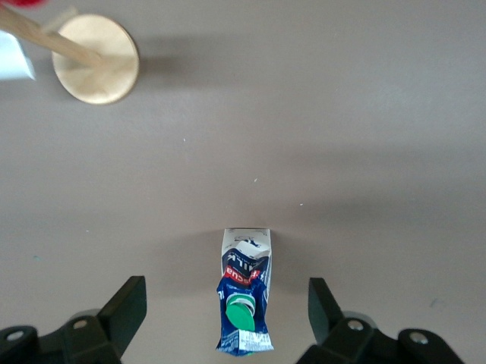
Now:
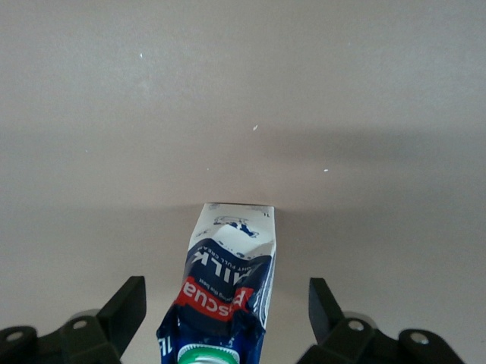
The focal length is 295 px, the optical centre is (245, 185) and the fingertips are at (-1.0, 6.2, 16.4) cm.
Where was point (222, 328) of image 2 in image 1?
[246, 288]
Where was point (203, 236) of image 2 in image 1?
[230, 247]
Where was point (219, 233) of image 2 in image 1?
[239, 246]
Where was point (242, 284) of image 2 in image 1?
[254, 269]
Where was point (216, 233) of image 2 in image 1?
[237, 246]
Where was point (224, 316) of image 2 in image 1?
[246, 283]
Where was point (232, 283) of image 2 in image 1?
[248, 270]
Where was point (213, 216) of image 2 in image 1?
[233, 236]
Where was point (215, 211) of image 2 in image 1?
[233, 233]
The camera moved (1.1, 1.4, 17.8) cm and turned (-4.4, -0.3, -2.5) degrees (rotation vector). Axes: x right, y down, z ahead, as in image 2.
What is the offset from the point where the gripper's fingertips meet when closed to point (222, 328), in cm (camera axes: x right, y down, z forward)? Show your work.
Match in image 1: (246, 288)
Lens distortion: small
Corrected for the turn = (246, 288) rotated by (4.4, 0.3, 2.5) degrees = (244, 263)
Shift in y = 263 - 328 = -65 px
Pixels from centre = 263 - 185 = 78 px
Depth = (focal length * move down - pixels from centre * move ahead) / shift = (295 * 1.4 - 78 * 17.8) / (-65) = (413 - 1388.4) / (-65) = -975.4 / (-65) = 15.0 cm
Right of the camera = (x - centre x) * depth / focal length = (222 - 245) * 15.0 / 295 = -1.2 cm
Down from the camera = (y - centre y) * depth / focal length = (328 - 185) * 15.0 / 295 = 7.3 cm
Offset = (right, down, depth) - fingertips = (-1.2, 7.3, 15.0) - (-1.0, 6.2, 16.4) = (-0.2, 1.1, -1.4) cm
If I closed now, would that point be between the fingertips? maybe
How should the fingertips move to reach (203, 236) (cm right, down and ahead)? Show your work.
Match in image 1: (230, 247)
Lens distortion: small
Corrected for the turn = (230, 247) rotated by (4.4, 0.3, 2.5) degrees = (230, 223)
Shift in x = 230 - 203 = 27 px
Pixels from centre = 230 - 245 = -15 px
Depth = (focal length * move right - pixels from centre * move ahead) / shift = (295 * 1.1 - (-15) * 17.8) / 27 = (324.5 - (-267)) / 27 = 591.5 / 27 = 21.9 cm
Right of the camera = (x - centre x) * depth / focal length = (203 - 245) * 21.9 / 295 = -3.1 cm
Down from the camera = (y - centre y) * depth / focal length = (236 - 185) * 21.9 / 295 = 3.8 cm
Offset = (right, down, depth) - fingertips = (-3.1, 3.8, 21.9) - (-1.0, 6.2, 16.4) = (-2.1, -2.4, 5.5) cm
If I closed now, would that point be between the fingertips? no
